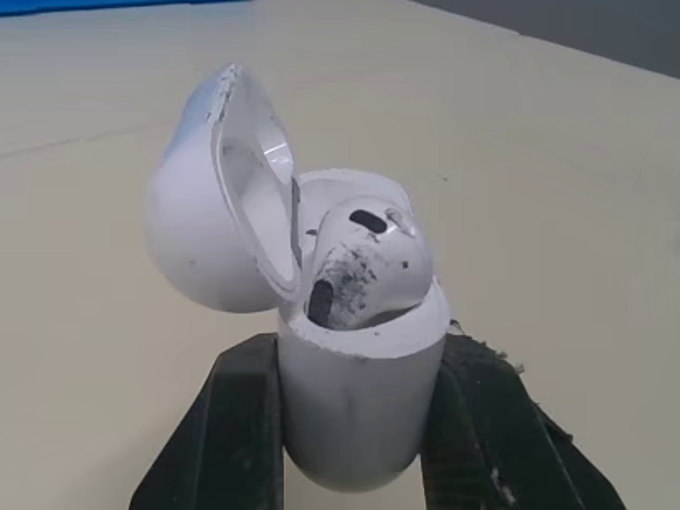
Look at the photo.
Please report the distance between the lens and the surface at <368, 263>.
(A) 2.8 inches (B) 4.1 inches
A
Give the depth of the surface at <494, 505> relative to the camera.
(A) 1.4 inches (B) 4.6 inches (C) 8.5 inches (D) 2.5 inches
D
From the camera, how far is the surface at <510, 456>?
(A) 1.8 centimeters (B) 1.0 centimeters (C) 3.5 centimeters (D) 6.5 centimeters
D
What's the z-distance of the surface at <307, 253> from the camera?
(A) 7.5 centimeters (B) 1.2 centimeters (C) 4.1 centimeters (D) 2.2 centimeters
A
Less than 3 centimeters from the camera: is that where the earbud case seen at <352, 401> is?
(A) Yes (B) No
B
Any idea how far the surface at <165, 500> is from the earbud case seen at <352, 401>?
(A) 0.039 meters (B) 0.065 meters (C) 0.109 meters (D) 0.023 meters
D
